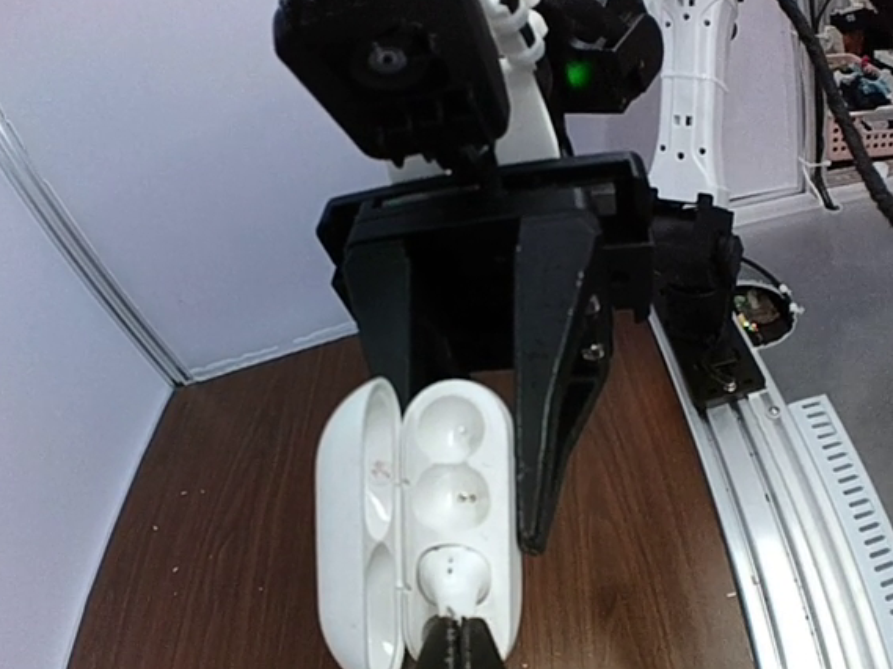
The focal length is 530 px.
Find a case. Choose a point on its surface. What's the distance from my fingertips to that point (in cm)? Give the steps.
Where the fingertips would meet: pixel (460, 639), depth ~ 9.3 cm
Case: pixel (415, 484), depth ~ 10.8 cm
Ahead = object depth - fingertip depth = 10.8 - 9.3 = 1.5 cm
Right of the fingertips ~ -0.9 cm
Down from the fingertips ~ -2.8 cm
Total distance = sqrt(ahead**2 + right**2 + down**2) = sqrt(1.5**2 + (-0.9)**2 + (-2.8)**2) = 3.3 cm
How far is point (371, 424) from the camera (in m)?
0.104
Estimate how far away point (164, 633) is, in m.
0.442
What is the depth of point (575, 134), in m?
0.571
